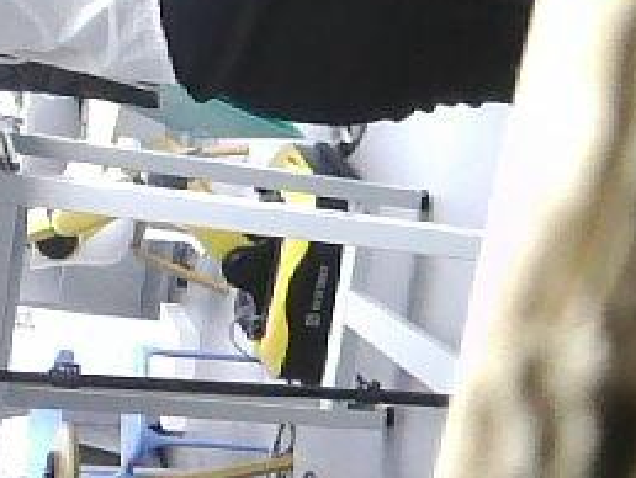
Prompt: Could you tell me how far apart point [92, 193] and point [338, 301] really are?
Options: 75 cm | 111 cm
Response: 111 cm

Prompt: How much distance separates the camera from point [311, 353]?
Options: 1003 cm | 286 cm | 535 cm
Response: 286 cm

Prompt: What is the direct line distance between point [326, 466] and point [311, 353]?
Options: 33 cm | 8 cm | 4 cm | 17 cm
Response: 33 cm

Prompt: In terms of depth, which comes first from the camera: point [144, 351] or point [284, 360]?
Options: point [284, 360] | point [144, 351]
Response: point [284, 360]

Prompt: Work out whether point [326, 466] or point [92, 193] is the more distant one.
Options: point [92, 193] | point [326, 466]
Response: point [326, 466]

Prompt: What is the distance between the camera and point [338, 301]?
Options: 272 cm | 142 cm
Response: 272 cm

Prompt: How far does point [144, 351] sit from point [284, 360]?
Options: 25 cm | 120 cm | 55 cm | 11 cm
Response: 120 cm

